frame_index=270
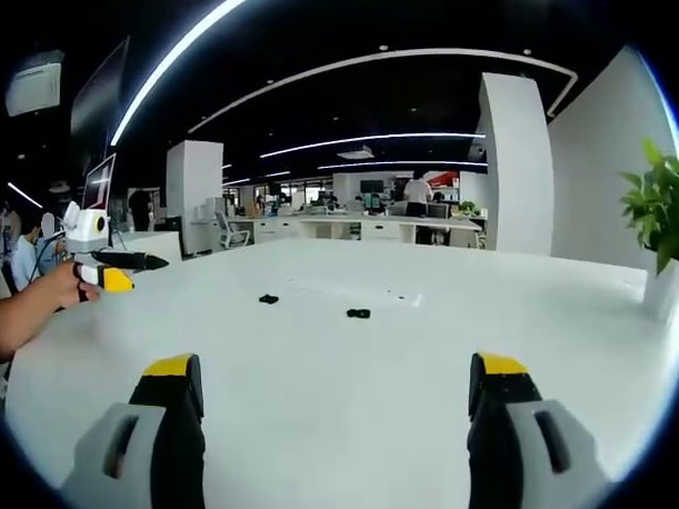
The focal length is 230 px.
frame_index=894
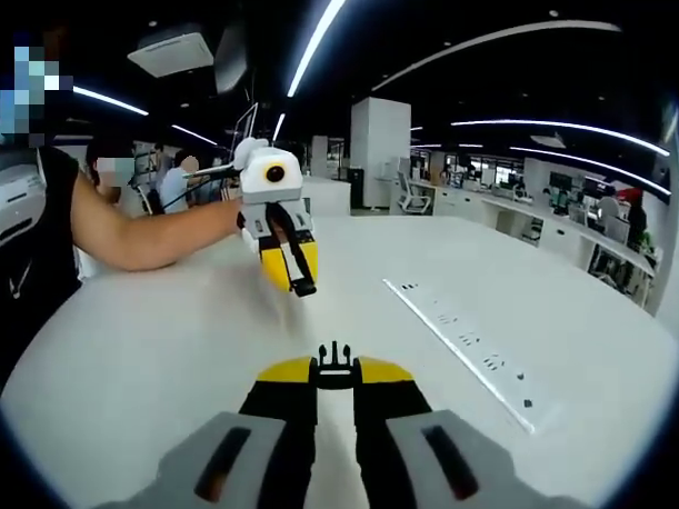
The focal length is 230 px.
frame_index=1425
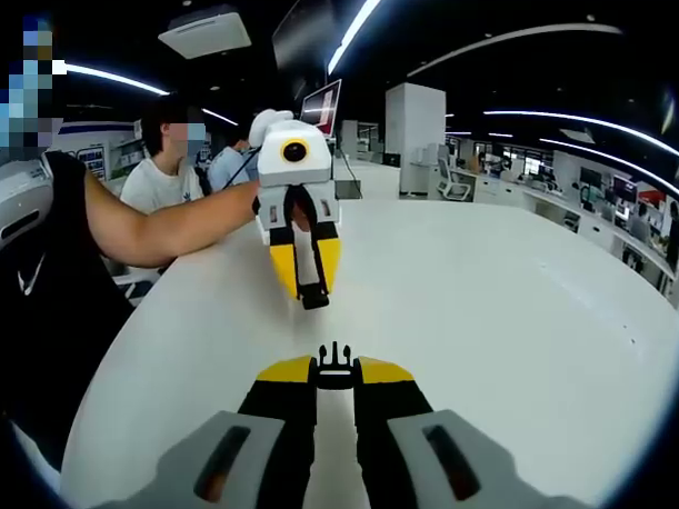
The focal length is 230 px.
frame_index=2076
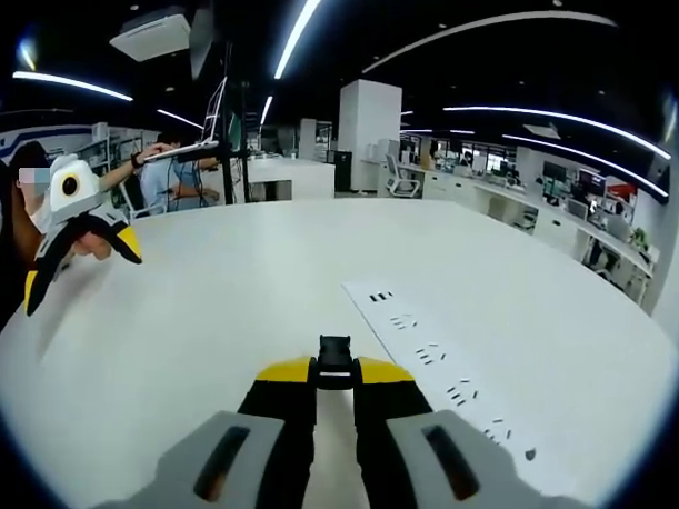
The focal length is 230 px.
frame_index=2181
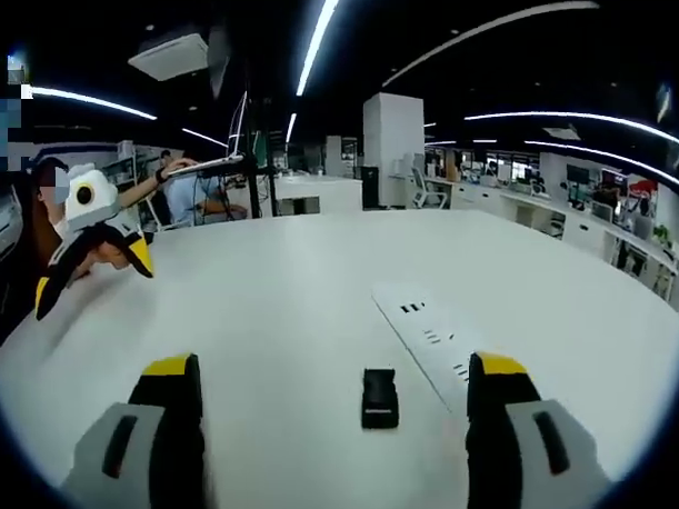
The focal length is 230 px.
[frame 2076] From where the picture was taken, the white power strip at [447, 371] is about 0.5ft away.
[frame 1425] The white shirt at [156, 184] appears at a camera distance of 1.7ft.
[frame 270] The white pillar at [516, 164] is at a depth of 5.7ft.
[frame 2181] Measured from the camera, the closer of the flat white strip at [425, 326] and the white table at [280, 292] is the flat white strip.
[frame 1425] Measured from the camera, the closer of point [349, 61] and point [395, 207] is point [395, 207].
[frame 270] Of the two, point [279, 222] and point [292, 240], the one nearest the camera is point [292, 240].
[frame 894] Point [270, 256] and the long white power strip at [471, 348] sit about 0.8ft from each other.
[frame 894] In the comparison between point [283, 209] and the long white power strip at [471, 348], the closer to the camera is the long white power strip at [471, 348].
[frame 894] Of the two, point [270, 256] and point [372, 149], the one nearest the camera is point [270, 256].
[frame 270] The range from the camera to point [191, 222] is 13.3ft.
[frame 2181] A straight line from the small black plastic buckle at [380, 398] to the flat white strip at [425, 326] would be 0.3ft long.
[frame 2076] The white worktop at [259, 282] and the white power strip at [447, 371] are 0.7ft apart.
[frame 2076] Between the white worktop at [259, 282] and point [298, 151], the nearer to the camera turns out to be the white worktop at [259, 282].
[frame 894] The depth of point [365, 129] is 14.6ft.
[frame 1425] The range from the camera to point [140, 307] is 0.7ft.
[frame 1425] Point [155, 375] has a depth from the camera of 0.4ft.
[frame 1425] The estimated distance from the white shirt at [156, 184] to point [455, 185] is 10.9ft.
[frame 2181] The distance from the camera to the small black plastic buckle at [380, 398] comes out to 0.4ft.
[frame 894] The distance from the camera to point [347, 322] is 0.8ft.
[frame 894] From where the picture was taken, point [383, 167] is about 14.1ft away.
